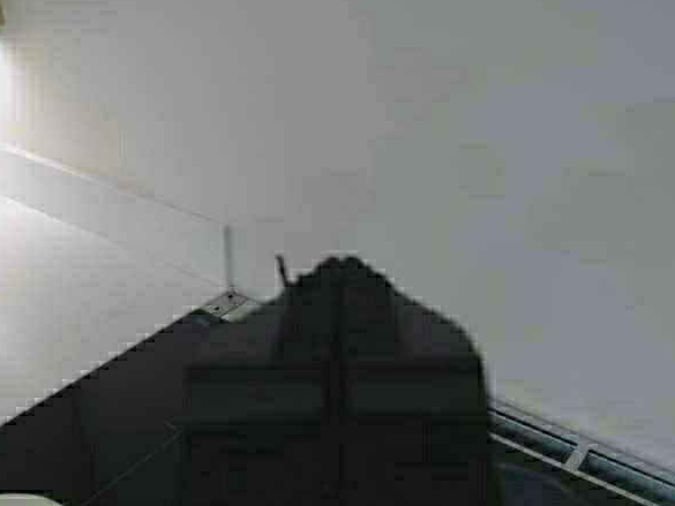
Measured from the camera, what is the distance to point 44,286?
42.10 inches

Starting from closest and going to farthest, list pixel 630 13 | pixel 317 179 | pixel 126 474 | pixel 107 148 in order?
pixel 630 13
pixel 126 474
pixel 317 179
pixel 107 148

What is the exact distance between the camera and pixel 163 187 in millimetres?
1074

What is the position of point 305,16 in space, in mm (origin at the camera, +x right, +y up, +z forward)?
(-36, 263, 816)

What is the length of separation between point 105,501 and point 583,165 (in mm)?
549

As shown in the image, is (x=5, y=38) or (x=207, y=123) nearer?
(x=207, y=123)

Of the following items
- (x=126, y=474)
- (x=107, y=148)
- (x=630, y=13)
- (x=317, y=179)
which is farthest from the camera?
(x=107, y=148)

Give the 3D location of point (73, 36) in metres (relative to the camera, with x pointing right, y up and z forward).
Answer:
(-0.381, 0.314, 1.076)

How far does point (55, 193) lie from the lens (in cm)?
124.4

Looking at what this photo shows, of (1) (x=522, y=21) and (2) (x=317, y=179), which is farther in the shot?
(2) (x=317, y=179)

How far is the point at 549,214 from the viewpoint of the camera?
0.727 meters

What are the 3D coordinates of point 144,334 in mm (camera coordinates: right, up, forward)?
(-246, -105, 961)

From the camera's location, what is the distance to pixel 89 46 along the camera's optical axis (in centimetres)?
106.1

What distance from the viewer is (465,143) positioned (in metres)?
0.753

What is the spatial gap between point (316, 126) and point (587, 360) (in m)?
0.399

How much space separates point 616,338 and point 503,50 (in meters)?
0.308

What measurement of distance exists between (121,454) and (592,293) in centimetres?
50.1

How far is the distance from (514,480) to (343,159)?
0.394 meters

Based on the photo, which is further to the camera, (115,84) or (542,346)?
(115,84)

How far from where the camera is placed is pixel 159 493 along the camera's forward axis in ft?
2.349

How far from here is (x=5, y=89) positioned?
4.046 ft

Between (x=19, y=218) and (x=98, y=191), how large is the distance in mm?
205

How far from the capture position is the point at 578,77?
2.160 feet
